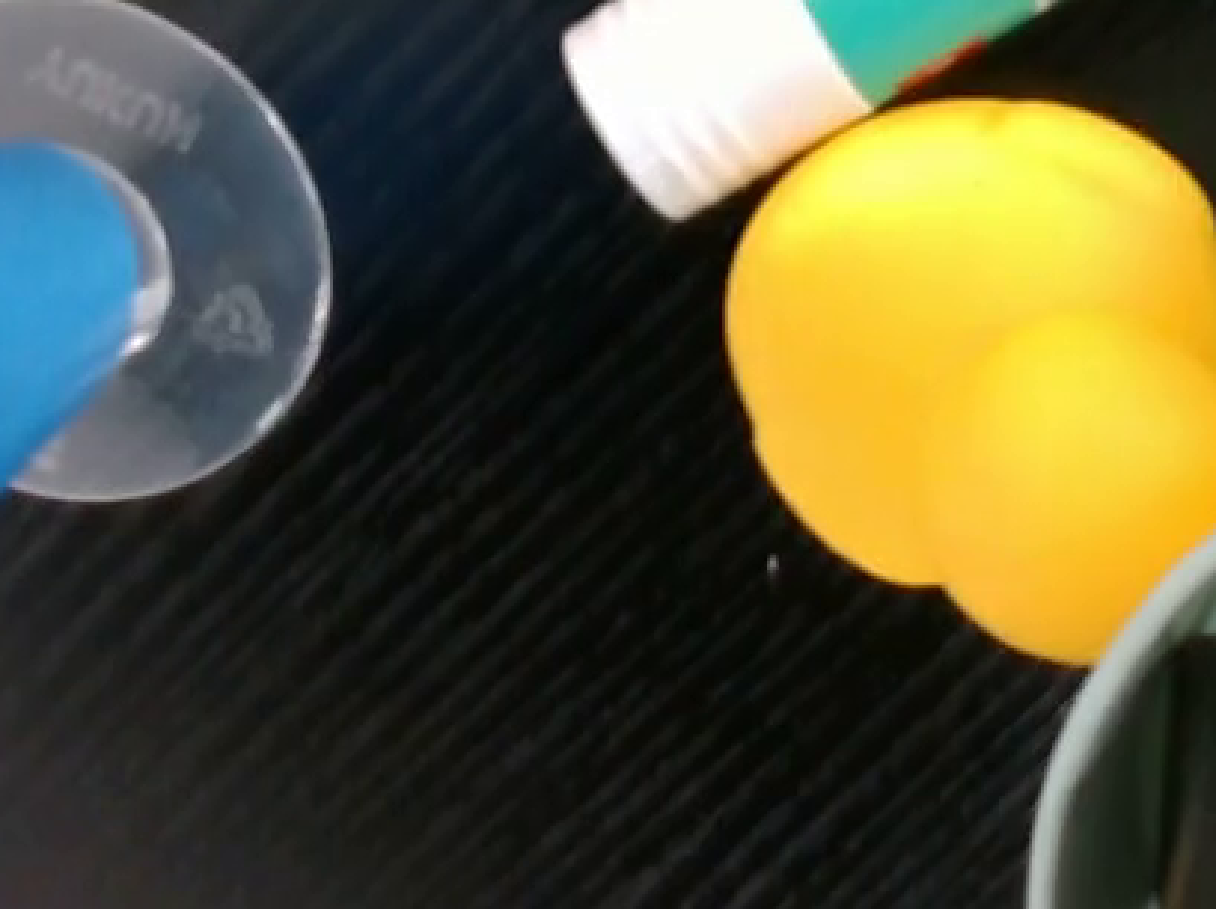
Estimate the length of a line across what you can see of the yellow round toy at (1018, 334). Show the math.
Physical size: about 4.8 cm
Edge pixels: (822, 539), (1180, 167)
Apparent size = sqrt((1180 - 822)^2 + (539 - 167)^2) = 516 px
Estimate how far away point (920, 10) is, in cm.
15.7
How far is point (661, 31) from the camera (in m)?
0.158
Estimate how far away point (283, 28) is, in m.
0.181
